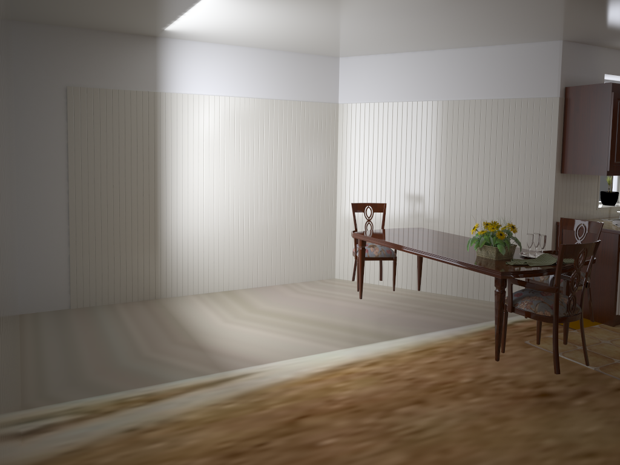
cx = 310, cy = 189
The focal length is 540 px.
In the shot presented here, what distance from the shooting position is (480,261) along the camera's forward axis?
10.9ft

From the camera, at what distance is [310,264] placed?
5.86 meters

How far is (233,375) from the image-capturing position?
3.41 m

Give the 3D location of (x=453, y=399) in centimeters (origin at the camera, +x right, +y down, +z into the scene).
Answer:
(84, 123, 313)

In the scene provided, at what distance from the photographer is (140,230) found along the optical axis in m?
4.97

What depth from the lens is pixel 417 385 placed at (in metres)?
3.31

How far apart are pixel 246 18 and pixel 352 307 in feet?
8.80

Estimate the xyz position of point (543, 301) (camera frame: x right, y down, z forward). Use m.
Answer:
(1.36, 0.65, 3.12)

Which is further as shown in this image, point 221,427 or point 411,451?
point 221,427

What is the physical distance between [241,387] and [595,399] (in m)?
2.10

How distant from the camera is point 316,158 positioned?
228 inches

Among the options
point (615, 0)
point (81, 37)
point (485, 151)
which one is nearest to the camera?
point (615, 0)

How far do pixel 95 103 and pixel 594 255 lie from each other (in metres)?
4.04

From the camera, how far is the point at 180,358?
3.66m

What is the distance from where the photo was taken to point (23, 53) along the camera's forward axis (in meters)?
4.42

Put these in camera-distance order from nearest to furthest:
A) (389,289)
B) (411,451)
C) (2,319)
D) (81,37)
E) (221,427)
(2,319) < (411,451) < (221,427) < (81,37) < (389,289)

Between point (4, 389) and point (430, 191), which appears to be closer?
point (4, 389)

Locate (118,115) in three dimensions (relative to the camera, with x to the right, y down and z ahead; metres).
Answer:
(-1.72, -0.66, 4.80)

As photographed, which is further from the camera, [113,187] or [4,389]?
[113,187]

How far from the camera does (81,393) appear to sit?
10.3ft

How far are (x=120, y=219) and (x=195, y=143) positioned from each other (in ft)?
3.26

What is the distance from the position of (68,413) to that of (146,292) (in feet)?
7.14

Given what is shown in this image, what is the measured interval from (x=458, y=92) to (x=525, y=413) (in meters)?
3.17
